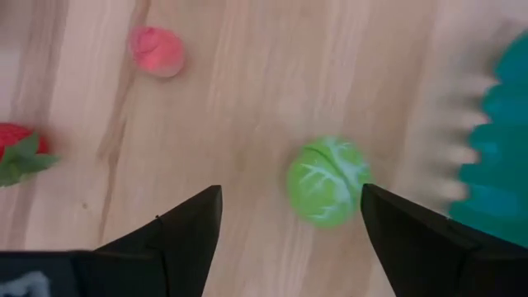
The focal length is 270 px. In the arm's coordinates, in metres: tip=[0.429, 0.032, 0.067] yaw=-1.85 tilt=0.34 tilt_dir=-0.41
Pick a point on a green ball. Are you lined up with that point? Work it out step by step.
Green ball: pixel (328, 172)
Where the gripper would land: (276, 174)
Gap right in the picture ~ 0.026 m
Gap up in the picture ~ 0.005 m
Picture right, in the arm's axes = (cos(yaw), sin(yaw)) = (cos(-1.85), sin(-1.85)) = (-0.276, -0.961)
Picture up, in the arm's axes = (-sin(yaw), cos(yaw)) = (0.961, -0.276)
Move = gap right * picture right + gap up * picture up = 0.026 * (-0.276, -0.961) + 0.005 * (0.961, -0.276) = (-0.002, -0.026) m
Target = tip + move = (0.429, 0.032) + (-0.002, -0.026) = (0.427, 0.006) m
Distance to move = sqrt((-0.002)**2 + (-0.026)**2) = 0.026 m
Lined up (within 0.02 m)? 0.026 >= 0.02, so no
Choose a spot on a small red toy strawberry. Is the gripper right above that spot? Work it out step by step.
Small red toy strawberry: pixel (26, 159)
Where the gripper would land: (276, 174)
Gap right in the picture ~ -0.147 m
Gap up in the picture ~ 0.012 m
Picture right, in the arm's axes = (cos(yaw), sin(yaw)) = (cos(-1.85), sin(-1.85)) = (-0.276, -0.961)
Picture up, in the arm's axes = (-sin(yaw), cos(yaw)) = (0.961, -0.276)
Move = gap right * picture right + gap up * picture up = -0.147 * (-0.276, -0.961) + 0.012 * (0.961, -0.276) = (0.052, 0.138) m
Target = tip + move = (0.429, 0.032) + (0.052, 0.138) = (0.481, 0.170) m
Distance to move = sqrt(0.052**2 + 0.138**2) = 0.147 m
Lined up (within 0.02 m)? 0.147 >= 0.02, so no
